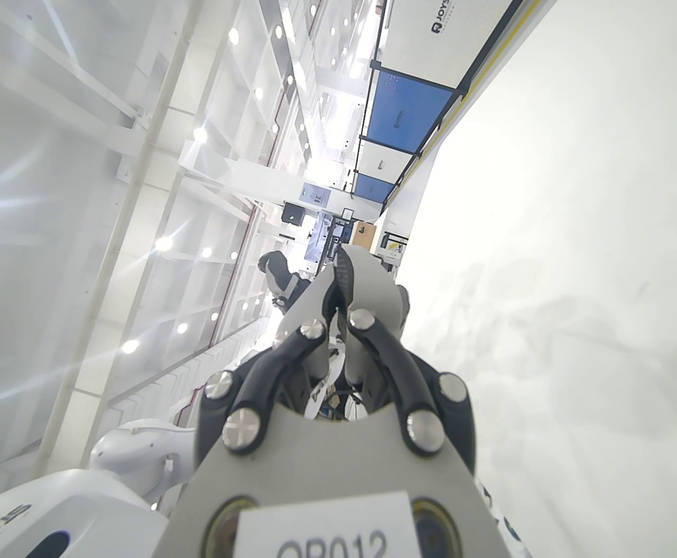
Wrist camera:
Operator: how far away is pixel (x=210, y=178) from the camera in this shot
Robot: 205.9 in
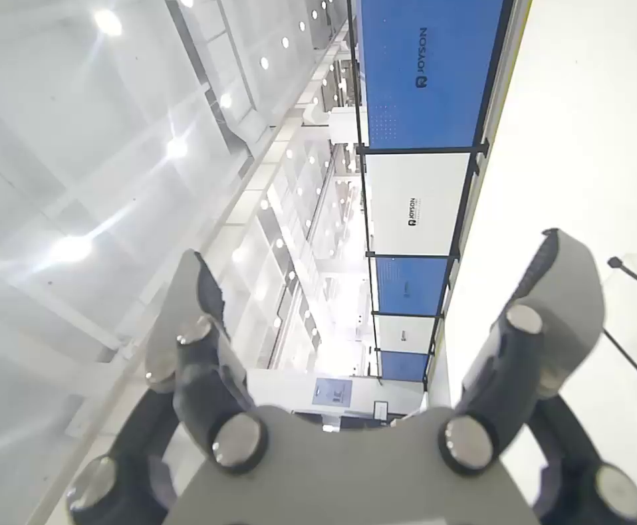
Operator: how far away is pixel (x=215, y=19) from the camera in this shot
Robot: 170.7 in
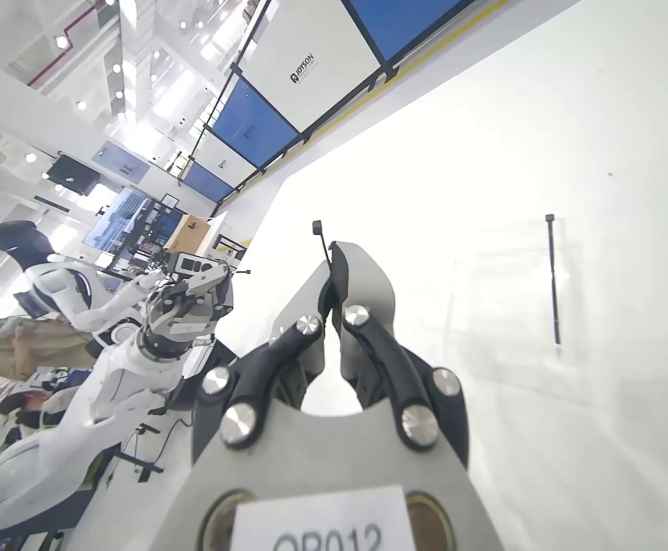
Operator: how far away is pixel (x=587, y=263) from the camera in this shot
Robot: 6.8 in
